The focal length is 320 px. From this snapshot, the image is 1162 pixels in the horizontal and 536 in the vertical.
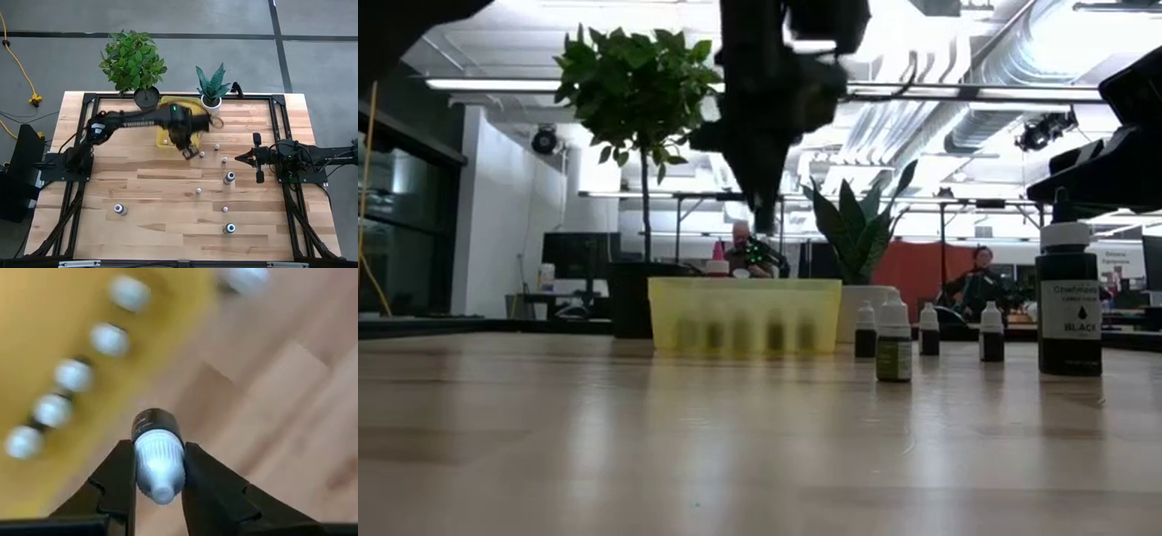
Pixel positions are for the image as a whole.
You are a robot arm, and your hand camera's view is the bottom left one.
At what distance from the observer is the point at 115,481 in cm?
7.4

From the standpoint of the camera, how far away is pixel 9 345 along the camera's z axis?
0.209 m

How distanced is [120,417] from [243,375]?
0.314 feet

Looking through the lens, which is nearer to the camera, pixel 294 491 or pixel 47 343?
pixel 47 343

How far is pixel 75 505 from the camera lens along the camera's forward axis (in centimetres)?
6.1

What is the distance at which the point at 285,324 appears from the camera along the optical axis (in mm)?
236

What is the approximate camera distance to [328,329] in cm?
24.2

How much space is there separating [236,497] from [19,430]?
0.519 ft

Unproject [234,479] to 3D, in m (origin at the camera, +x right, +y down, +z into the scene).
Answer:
(0.013, 0.019, 0.080)

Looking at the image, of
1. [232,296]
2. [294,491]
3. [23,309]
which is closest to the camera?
[23,309]

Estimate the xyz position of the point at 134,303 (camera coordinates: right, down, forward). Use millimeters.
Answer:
(-29, -63, 201)

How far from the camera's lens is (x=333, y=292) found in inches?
9.27

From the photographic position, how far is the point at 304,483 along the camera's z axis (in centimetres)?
27.1

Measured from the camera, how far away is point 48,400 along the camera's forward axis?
18.3 centimetres

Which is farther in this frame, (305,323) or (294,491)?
(294,491)

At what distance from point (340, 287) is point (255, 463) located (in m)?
0.140

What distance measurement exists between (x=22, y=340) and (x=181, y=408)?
0.408 feet

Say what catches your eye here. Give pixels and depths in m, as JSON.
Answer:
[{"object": "small food coloring bottle", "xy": [158, 463], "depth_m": 0.094}]
